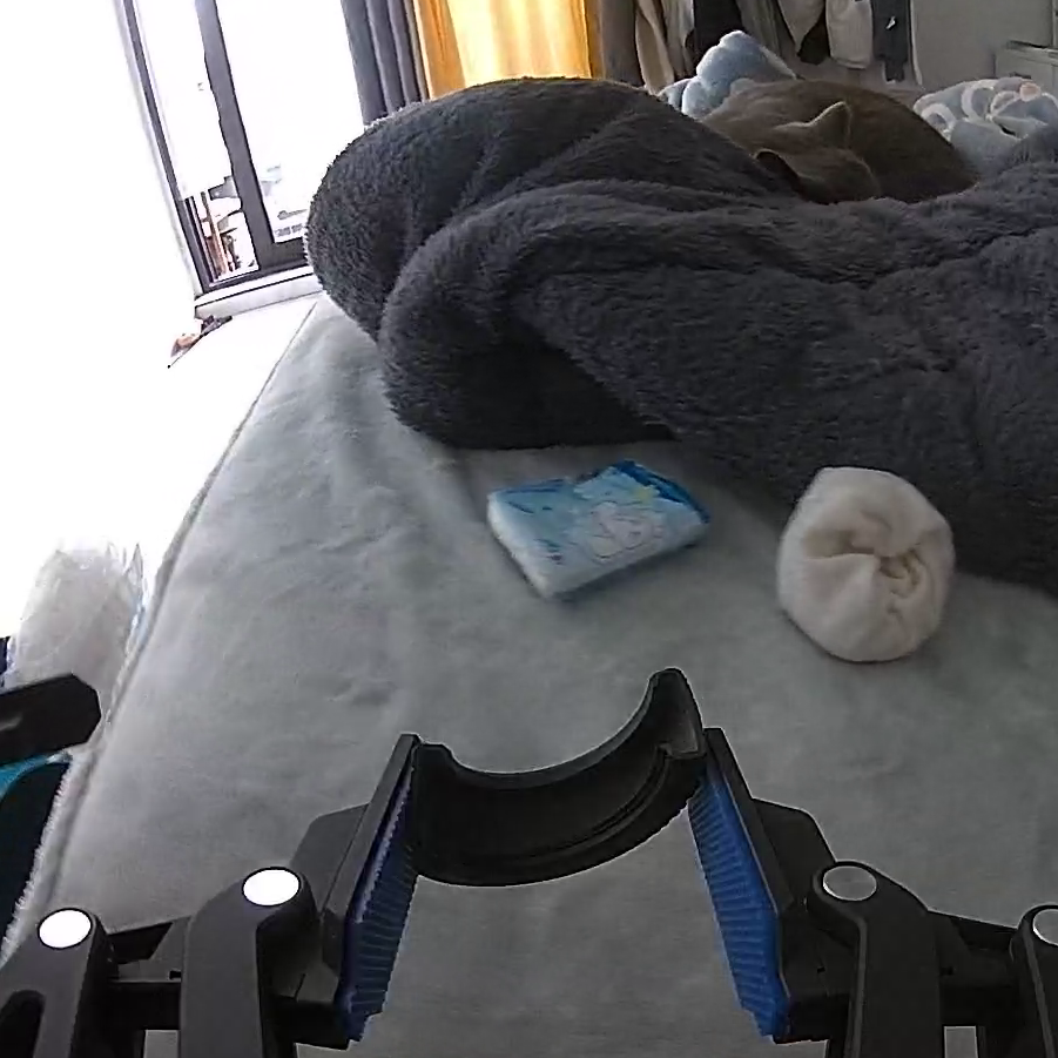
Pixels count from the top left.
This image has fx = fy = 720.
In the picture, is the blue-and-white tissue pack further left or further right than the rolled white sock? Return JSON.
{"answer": "left"}

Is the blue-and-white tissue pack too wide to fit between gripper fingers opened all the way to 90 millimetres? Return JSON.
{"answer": false}

